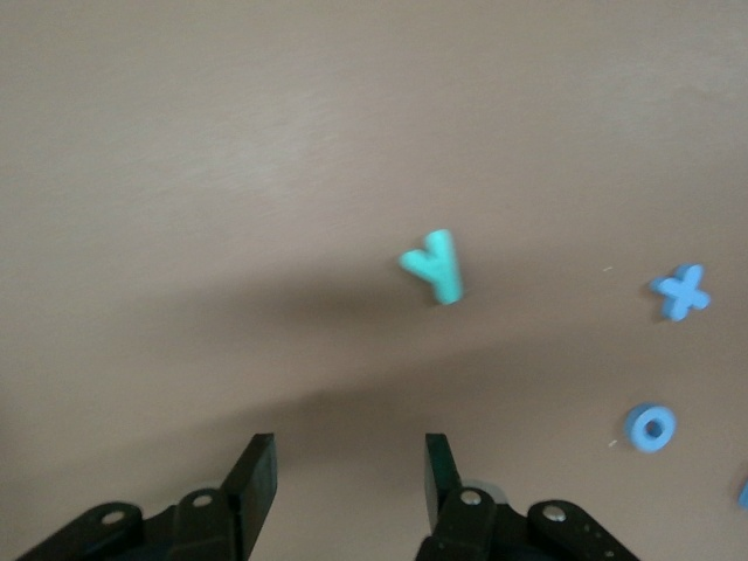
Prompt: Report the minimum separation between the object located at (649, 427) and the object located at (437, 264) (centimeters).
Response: 12.1 centimeters

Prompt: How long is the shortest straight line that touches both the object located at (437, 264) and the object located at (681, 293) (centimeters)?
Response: 10.5 centimeters

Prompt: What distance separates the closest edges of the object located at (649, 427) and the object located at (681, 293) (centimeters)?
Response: 4.7 centimeters

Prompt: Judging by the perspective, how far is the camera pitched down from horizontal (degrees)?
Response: 79°

